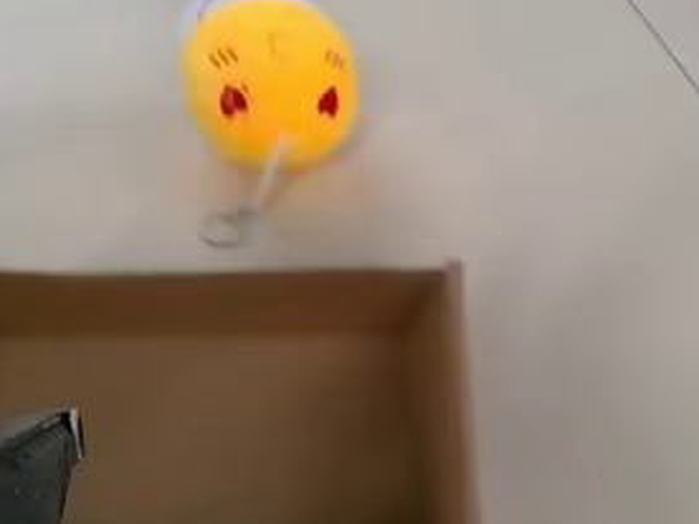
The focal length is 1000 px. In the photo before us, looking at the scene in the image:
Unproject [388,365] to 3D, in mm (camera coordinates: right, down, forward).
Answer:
(11, 31, 295)

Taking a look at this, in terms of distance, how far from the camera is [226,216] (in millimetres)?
377

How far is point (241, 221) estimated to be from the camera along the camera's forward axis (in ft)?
1.23

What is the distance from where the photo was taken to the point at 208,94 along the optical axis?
37.9cm

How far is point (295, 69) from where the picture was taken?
375 millimetres

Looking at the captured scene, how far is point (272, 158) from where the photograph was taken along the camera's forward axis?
1.274 ft

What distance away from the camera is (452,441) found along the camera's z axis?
24.2cm

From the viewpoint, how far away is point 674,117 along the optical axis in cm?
45.4

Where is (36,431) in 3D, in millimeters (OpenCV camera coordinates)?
(-29, 16, 94)

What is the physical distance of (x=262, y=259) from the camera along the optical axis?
36.2 centimetres

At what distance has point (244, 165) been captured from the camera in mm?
400
